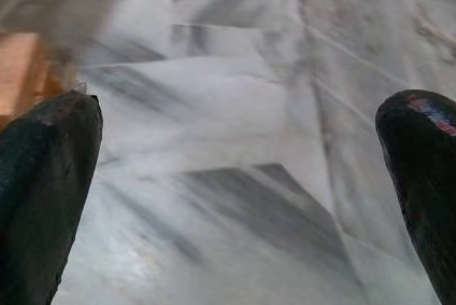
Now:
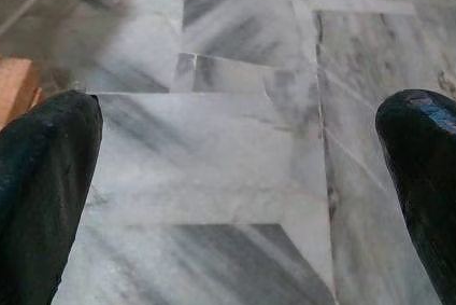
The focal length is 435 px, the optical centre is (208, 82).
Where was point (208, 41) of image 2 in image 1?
[197, 12]
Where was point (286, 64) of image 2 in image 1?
[273, 25]
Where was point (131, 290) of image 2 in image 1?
[150, 231]
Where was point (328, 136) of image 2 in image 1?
[317, 84]
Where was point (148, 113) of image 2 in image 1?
[149, 79]
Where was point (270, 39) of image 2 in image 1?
[256, 5]
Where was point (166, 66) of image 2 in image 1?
[160, 37]
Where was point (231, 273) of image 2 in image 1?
[240, 208]
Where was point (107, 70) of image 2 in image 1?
[105, 46]
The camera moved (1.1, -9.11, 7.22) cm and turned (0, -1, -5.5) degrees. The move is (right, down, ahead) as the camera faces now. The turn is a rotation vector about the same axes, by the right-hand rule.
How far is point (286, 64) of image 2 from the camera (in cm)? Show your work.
In image 1: (273, 25)
Lens distortion: small
Without the rotation = (273, 25) rotated by (0, 1, 5.5) degrees = (286, 32)
Shift in y = 32 − 64 = -32 px
Pixels from centre = 32 − 82 = -50 px
Depth = (focal length × move down − pixels from centre × move ahead) ÷ shift = (435 × (-9.11) − (-50) × 7.22) ÷ (-32) = (-3962.85 − (-361)) ÷ (-32) = -3601.85 ÷ (-32) = 112.6 cm
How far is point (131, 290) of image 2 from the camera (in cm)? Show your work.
In image 1: (150, 231)
Lens distortion: small
Without the rotation = (150, 231) rotated by (0, 1, 5.5) degrees = (144, 225)
Shift in y = 225 − 290 = -65 px
Pixels from centre = 225 − 82 = 143 px
Depth = (focal length × move down − pixels from centre × move ahead) ÷ shift = (435 × (-9.11) − 143 × 7.22) ÷ (-65) = (-3962.85 − 1032.46) ÷ (-65) = -4995.31 ÷ (-65) = 76.9 cm
